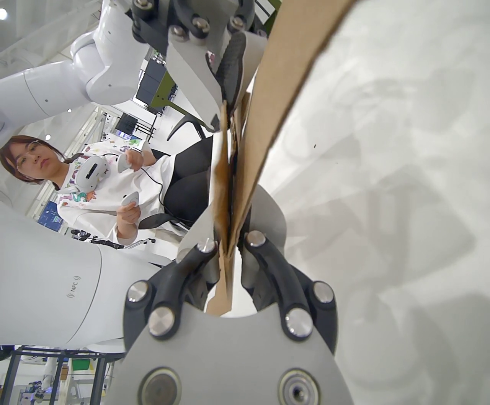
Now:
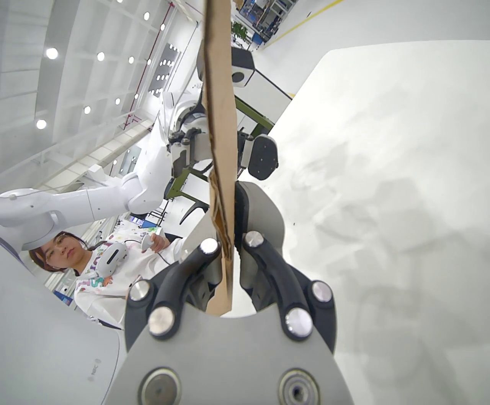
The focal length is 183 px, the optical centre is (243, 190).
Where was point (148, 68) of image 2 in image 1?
out of view
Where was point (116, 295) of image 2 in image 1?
[102, 210]
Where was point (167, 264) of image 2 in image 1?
[154, 183]
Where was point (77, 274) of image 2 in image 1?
[57, 187]
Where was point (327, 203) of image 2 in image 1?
[370, 120]
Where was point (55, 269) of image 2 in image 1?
[29, 179]
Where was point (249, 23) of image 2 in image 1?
out of view
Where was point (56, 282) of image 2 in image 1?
[48, 194]
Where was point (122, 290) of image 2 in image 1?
[108, 206]
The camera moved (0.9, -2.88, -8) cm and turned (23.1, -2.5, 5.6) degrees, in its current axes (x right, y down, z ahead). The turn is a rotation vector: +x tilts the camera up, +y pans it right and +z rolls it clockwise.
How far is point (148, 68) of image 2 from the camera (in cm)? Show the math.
Same point in image 1: out of view, so can't triangulate
Estimated depth ~ 496.2 cm
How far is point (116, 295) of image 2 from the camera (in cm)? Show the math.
Same point in image 1: (102, 210)
Lens distortion: too large to triangulate
Estimated depth ~ 71.8 cm
